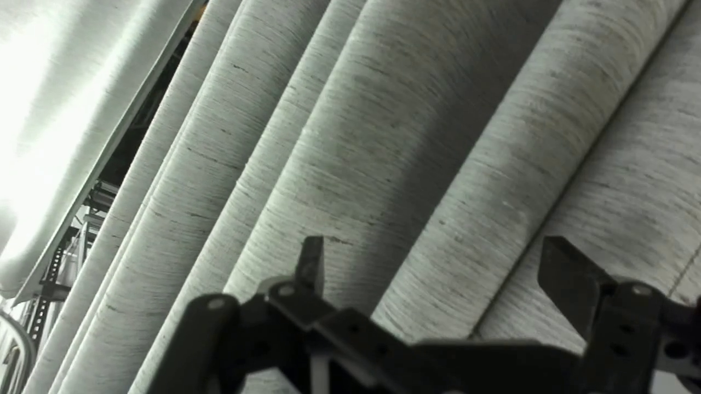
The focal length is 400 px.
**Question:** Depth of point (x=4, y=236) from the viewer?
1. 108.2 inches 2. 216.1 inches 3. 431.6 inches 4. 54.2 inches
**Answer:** 4.

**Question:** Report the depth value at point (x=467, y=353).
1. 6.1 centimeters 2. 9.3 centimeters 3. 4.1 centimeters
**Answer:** 2.

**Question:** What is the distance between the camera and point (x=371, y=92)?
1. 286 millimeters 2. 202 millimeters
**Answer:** 2.

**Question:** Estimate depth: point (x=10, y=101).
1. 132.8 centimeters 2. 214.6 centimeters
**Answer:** 1.

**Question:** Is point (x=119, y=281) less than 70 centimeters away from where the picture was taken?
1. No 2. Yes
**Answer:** 2.

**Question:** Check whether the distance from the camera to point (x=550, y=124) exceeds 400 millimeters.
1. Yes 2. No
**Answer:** 2.

